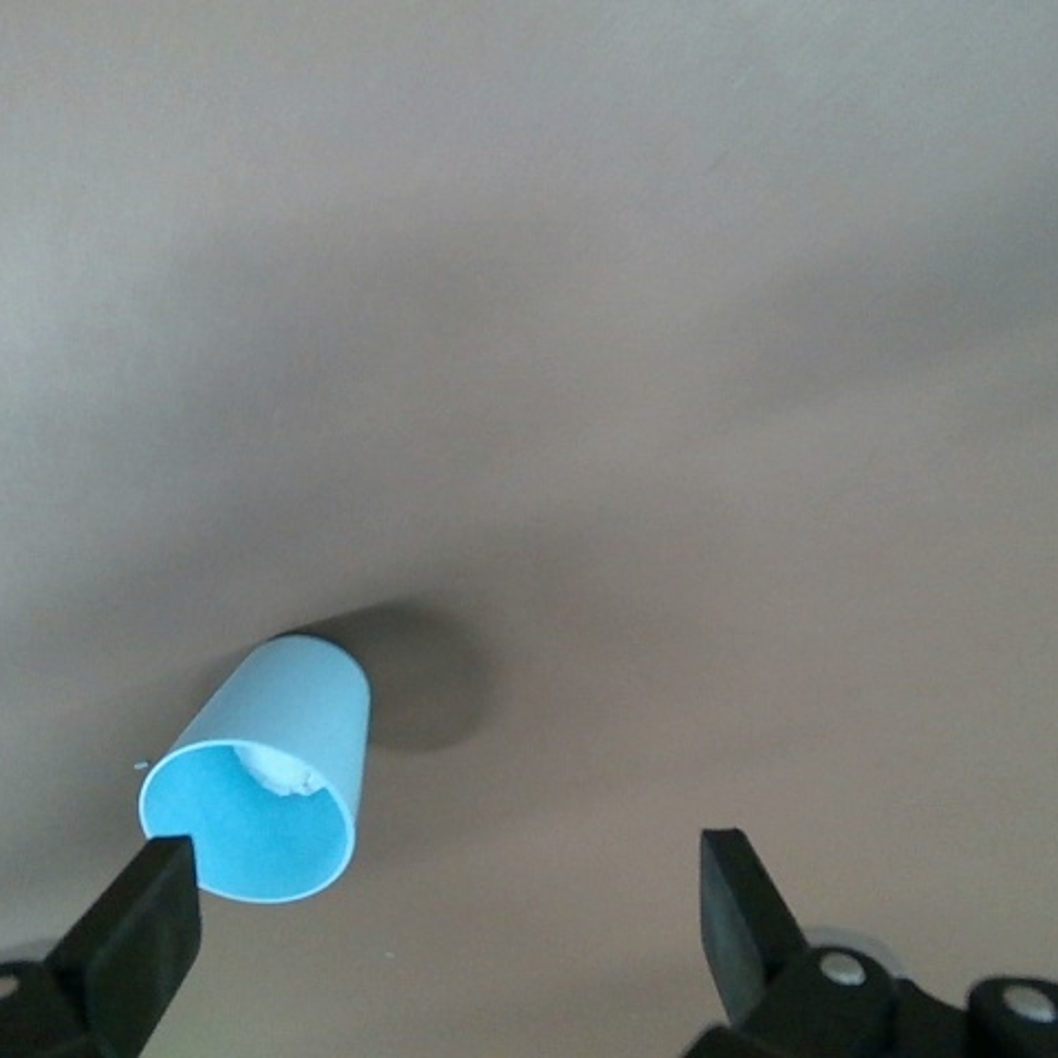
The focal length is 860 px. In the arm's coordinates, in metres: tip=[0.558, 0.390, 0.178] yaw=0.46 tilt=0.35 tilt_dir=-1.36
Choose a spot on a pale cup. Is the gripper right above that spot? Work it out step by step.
Pale cup: pixel (267, 779)
Going straight down, the gripper lands at: (517, 488)
Error right in the image ≈ -0.095 m
Error up in the image ≈ -0.107 m
Image right, in the arm's axes = (cos(yaw), sin(yaw)) = (cos(0.46), sin(0.46)) = (0.896, 0.444)
Image up, in the arm's axes = (-sin(yaw), cos(yaw)) = (-0.444, 0.896)
Move = error right × image right + error up × image up = -0.095 × (0.896, 0.444) + (-0.107) × (-0.444, 0.896) = (-0.038, -0.138) m
New position = tip + move = (0.558, 0.390) + (-0.038, -0.138) = (0.520, 0.252) m
Length of the move = √((-0.038)² + (-0.138)²) = 0.143 m
Lined up (within 0.02 m)? 0.143 ≥ 0.02, so no
